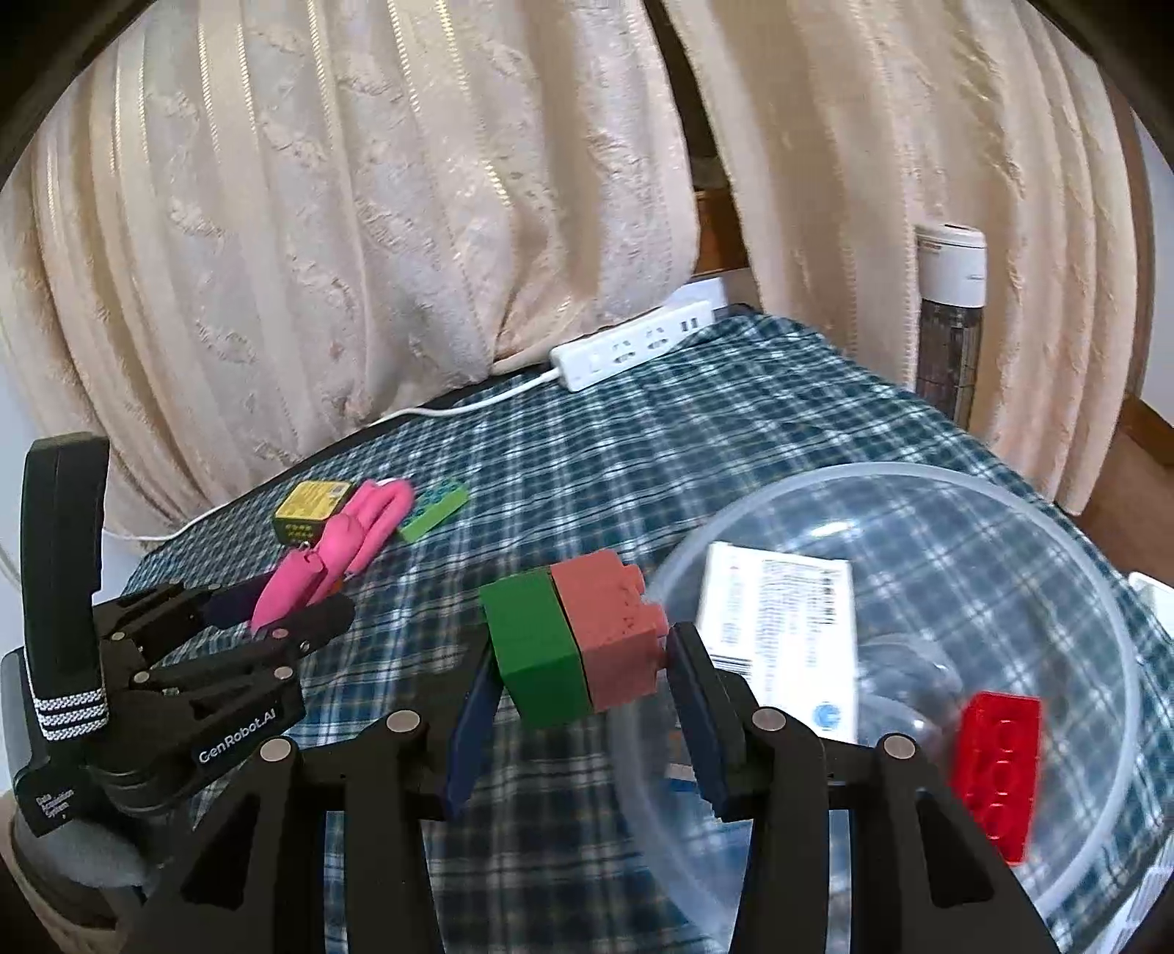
Which of the white power strip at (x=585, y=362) or the orange plastic building brick at (x=617, y=630) would leave more free room in a box after being packed?
Answer: the orange plastic building brick
If you could just squeeze the orange plastic building brick at (x=617, y=630) through an opening, would the white power strip make it through that same opening?
Answer: no
To bring the camera into contact with one of the white power strip or the orange plastic building brick at (x=617, y=630), which needs more travel?
Answer: the white power strip
Moving straight at a fixed speed, which of the white power strip or the orange plastic building brick at (x=617, y=630) would take the camera fewer seconds to touch?
Answer: the orange plastic building brick
